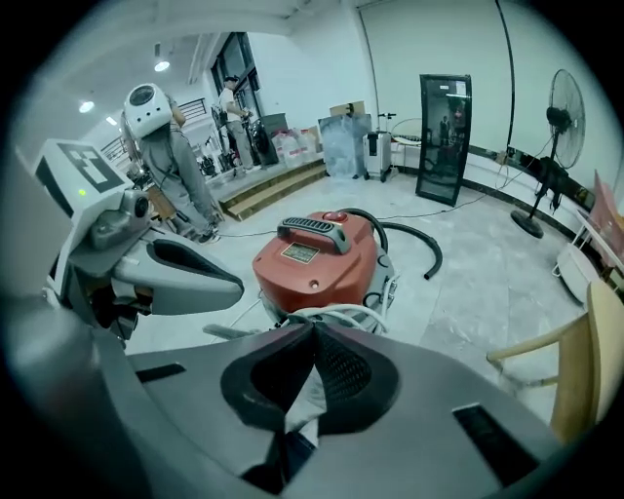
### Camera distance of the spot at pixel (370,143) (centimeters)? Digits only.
134.1

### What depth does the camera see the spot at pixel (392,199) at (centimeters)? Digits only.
123.0

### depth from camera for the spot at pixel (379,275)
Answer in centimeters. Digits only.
27.6

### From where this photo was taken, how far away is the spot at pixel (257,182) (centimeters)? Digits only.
183.6

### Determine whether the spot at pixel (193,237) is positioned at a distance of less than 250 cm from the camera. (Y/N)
Y.

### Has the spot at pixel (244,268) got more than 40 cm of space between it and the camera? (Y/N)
Y.

